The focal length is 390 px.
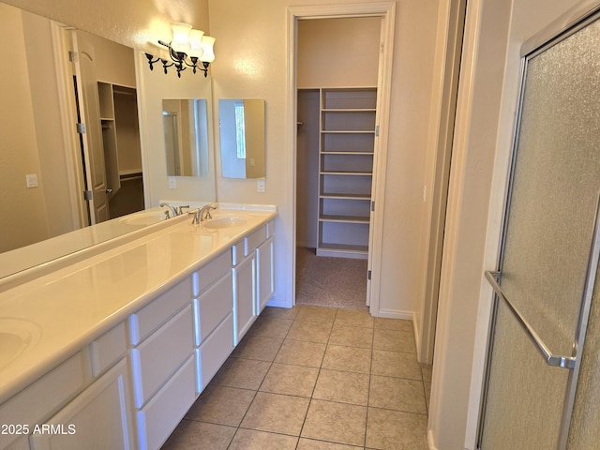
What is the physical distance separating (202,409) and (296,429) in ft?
1.78

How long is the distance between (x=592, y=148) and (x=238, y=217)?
2403 millimetres

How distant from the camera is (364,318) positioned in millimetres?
3277

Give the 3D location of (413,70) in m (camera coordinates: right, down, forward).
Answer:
(0.85, -1.14, 2.88)

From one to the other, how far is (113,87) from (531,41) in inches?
78.3

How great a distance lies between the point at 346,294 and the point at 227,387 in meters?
1.72

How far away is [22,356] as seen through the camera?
3.41 feet

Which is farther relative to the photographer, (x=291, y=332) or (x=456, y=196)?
(x=291, y=332)

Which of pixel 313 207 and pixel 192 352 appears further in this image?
pixel 313 207

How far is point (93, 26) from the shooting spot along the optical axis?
196 cm

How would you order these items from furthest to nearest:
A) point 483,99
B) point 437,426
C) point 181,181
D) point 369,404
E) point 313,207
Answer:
point 313,207 → point 181,181 → point 369,404 → point 437,426 → point 483,99

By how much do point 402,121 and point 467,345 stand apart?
1862mm

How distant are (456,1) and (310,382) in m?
2.32

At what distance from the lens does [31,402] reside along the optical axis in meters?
1.01

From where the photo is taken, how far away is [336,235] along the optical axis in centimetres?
516

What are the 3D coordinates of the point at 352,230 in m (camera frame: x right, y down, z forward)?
(0.70, 0.07, 5.11)

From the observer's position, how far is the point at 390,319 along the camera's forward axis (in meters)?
3.28

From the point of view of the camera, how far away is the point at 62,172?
1.78 metres

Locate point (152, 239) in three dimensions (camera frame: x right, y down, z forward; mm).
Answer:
(-886, 87, 2326)

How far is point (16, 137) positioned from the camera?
1546mm

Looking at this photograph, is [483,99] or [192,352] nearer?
[483,99]

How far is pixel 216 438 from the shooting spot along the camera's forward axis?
6.29ft

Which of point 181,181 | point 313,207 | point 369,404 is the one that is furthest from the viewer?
point 313,207
